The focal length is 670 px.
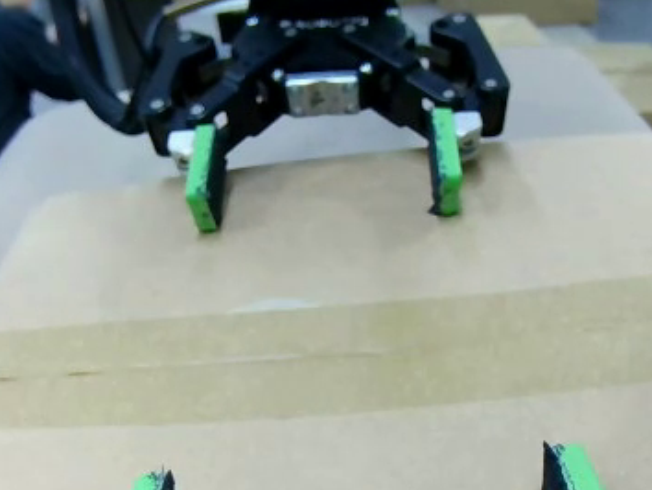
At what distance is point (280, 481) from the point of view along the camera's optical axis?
0.514 feet

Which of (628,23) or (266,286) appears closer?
(266,286)

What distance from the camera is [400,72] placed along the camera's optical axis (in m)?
0.26

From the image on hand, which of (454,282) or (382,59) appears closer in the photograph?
(454,282)

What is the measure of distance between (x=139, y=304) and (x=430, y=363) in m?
0.10

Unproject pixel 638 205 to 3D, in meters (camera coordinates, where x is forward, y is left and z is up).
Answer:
(0.237, -0.118, 0.017)

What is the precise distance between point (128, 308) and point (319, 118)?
0.39m

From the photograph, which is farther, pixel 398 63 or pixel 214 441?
pixel 398 63

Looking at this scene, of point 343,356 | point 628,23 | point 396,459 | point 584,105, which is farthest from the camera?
point 628,23

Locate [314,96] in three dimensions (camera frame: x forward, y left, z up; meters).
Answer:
(0.276, 0.005, 0.062)

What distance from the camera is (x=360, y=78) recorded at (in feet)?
0.89

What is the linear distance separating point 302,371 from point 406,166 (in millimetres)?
119

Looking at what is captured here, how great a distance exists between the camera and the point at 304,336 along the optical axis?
19.9cm

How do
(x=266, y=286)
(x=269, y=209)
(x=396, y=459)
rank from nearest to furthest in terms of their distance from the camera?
(x=396, y=459) → (x=266, y=286) → (x=269, y=209)

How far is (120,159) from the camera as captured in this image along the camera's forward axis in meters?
0.57

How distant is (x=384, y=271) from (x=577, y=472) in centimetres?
11.3

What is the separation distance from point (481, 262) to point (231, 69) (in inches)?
5.16

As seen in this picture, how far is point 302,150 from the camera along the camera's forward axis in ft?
1.74

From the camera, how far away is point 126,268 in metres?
0.24

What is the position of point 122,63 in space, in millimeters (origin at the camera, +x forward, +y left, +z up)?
(2462, 780, 712)

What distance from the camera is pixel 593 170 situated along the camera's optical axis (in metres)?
0.26

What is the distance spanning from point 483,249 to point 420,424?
0.260ft

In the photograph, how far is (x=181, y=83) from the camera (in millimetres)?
277
